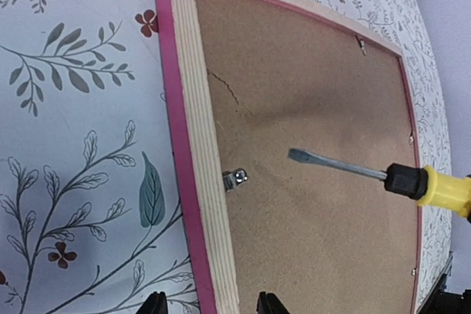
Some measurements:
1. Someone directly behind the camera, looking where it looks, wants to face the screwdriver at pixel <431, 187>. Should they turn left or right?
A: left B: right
B: right
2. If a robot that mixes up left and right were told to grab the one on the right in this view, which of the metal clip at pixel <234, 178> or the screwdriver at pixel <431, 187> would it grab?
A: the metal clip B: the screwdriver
A: the metal clip
